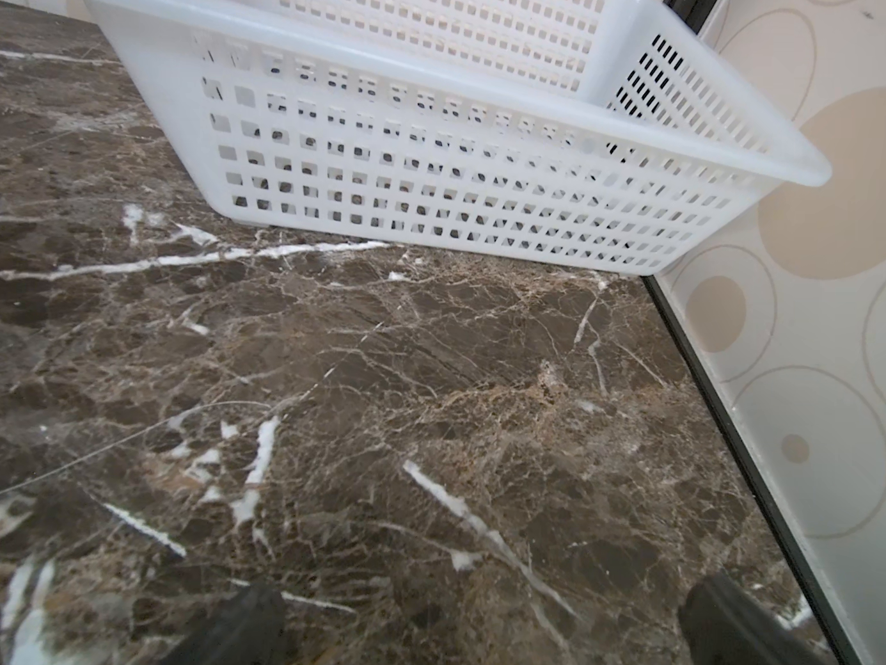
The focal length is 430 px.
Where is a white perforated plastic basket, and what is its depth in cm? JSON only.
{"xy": [493, 114], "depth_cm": 16.8}
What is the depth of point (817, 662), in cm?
6.9
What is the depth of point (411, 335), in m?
0.21
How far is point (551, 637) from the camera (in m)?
0.15
